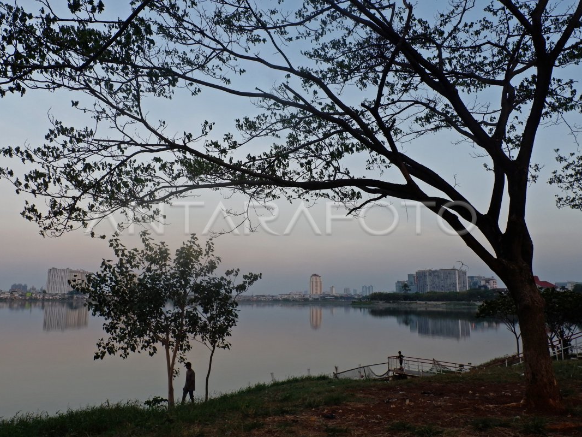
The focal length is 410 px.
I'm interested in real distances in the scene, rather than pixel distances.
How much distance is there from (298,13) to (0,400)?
24.3m

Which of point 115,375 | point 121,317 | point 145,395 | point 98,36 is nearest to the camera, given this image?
point 98,36

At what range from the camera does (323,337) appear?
50.3m

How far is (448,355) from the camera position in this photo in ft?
110

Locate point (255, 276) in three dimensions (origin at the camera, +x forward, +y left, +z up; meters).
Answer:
(11.65, 1.02, -1.64)

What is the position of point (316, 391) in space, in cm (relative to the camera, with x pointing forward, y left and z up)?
(779, -47, -329)

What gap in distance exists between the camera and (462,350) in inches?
1477

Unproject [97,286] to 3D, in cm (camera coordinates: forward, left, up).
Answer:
(1006, 483, -169)

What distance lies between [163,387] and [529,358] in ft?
74.2

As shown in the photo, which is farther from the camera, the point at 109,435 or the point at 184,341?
the point at 184,341

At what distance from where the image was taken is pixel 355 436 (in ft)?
14.7

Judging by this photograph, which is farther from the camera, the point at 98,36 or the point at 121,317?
the point at 121,317

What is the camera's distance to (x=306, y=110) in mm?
6509

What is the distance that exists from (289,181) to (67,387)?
24181mm

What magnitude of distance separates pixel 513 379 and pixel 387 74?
21.9 feet

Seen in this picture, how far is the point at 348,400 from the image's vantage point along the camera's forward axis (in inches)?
255

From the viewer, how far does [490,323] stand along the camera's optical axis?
253 ft

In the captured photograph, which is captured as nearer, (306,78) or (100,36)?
(100,36)

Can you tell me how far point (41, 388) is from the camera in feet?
76.8

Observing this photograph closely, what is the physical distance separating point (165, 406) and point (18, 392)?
2038cm

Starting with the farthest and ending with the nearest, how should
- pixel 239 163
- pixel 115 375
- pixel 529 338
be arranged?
1. pixel 115 375
2. pixel 239 163
3. pixel 529 338

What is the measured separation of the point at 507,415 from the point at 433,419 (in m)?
0.95

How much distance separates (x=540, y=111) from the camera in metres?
6.46
